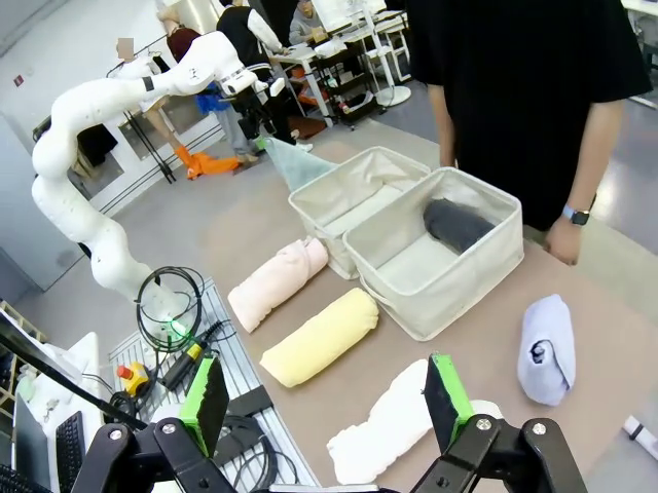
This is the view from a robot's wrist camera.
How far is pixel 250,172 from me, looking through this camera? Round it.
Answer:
It's roughly 134 inches from the lens.
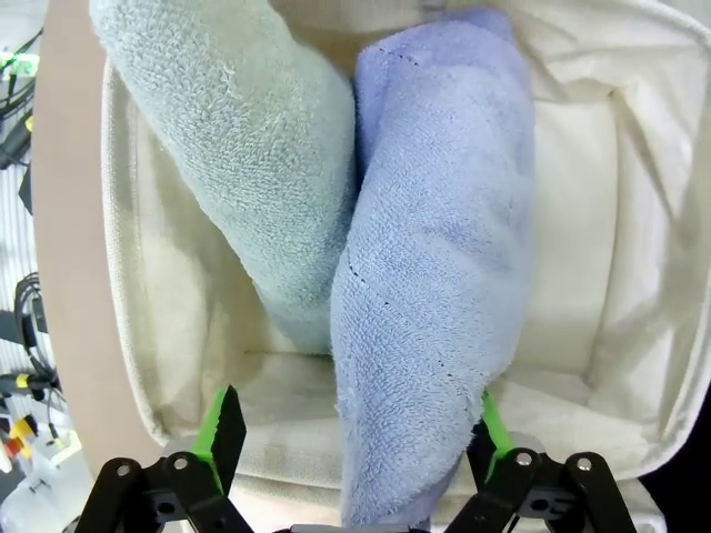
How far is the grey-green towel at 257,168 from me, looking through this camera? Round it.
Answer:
It's roughly 5 inches from the lens.
